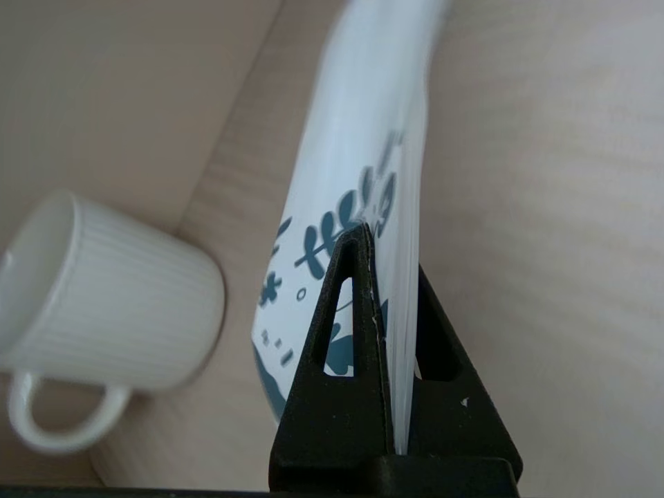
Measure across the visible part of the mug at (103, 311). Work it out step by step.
Actual span ≈ 12.7 cm
Edge pixels: (39, 452), (144, 223)
Span in the image = sqrt((144 - 39)^2 + (452 - 223)^2) = 252 px
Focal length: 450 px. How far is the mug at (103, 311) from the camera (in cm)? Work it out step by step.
Depth = focal length * actual span / span in the image = 450 * 12.7 / 252 = 22.7 cm
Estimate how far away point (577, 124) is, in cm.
17.8
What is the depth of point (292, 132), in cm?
28.0
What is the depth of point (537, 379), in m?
0.153
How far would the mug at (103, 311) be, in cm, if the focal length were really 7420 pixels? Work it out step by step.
Depth = focal length * actual span / span in the image = 7420 * 12.7 / 252 = 373.9 cm
